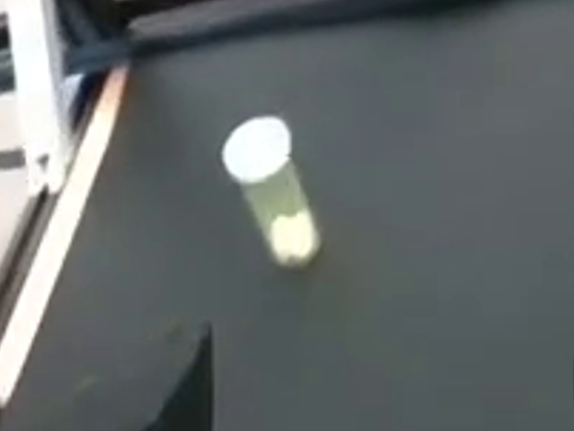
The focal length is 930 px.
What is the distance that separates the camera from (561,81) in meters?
0.436

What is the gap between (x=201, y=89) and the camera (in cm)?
52.8

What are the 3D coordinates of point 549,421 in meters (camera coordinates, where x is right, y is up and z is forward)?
(0.090, -0.070, 0.314)

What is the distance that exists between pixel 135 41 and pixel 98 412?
0.508 metres

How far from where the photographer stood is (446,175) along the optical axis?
41.6 centimetres

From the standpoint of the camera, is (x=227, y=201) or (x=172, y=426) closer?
(x=172, y=426)

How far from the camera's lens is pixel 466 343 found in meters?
0.347

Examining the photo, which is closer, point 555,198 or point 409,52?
point 555,198

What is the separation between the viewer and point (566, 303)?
13.61 inches

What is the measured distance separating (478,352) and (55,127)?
0.277 meters

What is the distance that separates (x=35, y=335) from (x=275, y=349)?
0.395ft

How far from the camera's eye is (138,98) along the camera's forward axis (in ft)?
1.777

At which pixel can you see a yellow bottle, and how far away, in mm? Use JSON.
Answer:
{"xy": [272, 192], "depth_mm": 378}

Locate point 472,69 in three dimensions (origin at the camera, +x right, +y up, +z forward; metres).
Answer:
(0.094, 0.074, 0.464)

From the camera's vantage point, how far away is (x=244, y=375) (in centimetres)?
37.1

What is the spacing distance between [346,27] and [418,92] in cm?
8.3

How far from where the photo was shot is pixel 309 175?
446 millimetres

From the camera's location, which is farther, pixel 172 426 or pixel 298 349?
pixel 298 349
